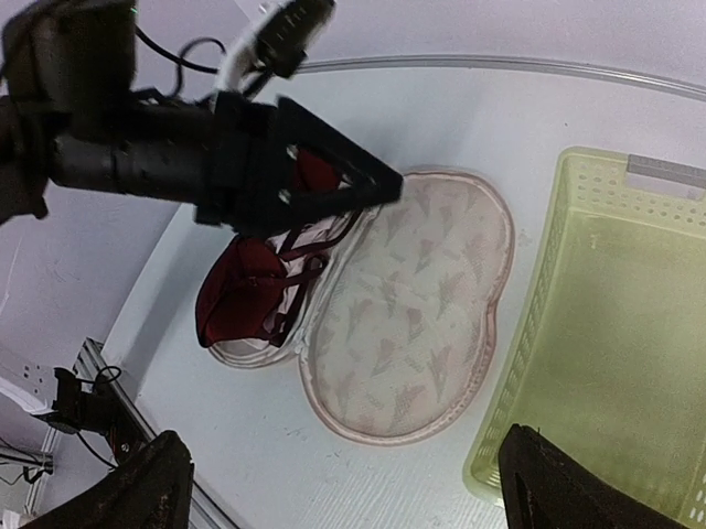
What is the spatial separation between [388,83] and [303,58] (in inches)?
16.72

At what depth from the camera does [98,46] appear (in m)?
0.130

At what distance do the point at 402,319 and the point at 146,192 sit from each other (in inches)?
10.95

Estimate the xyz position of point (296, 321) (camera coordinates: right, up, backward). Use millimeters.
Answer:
(-55, -62, -417)

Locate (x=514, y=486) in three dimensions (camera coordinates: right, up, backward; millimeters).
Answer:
(47, -62, -86)

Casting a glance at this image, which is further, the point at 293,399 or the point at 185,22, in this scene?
the point at 185,22

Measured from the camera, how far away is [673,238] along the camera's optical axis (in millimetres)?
276

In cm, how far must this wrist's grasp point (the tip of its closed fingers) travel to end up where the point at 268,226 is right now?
11.4

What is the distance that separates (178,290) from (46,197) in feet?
0.962

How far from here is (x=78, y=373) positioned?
612mm

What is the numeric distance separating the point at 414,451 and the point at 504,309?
0.159 m

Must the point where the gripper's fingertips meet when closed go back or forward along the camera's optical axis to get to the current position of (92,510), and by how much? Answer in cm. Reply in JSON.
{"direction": "back", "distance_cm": 4.2}

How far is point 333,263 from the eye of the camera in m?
0.438

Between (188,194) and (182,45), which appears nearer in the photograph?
(188,194)

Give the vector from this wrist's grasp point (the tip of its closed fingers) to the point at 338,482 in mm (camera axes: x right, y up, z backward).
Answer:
(-8, -167, -244)

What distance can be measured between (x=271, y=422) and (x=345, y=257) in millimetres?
211

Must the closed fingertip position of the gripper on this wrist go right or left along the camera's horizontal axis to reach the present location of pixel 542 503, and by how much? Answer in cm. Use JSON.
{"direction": "right", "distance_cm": 4.9}

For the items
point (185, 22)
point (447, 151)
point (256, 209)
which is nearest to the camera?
point (256, 209)

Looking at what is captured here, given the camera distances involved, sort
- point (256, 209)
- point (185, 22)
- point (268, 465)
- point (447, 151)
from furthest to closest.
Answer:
point (185, 22)
point (447, 151)
point (268, 465)
point (256, 209)

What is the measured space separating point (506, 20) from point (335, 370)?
0.537m

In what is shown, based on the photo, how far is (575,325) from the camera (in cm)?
29.9

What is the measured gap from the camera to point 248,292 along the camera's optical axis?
44.3cm

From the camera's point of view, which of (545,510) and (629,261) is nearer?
(545,510)

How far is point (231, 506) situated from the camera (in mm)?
374

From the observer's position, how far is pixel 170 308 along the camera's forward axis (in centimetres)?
58.0

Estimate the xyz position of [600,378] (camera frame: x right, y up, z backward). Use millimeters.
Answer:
(222, -98, -268)

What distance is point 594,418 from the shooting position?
0.257m
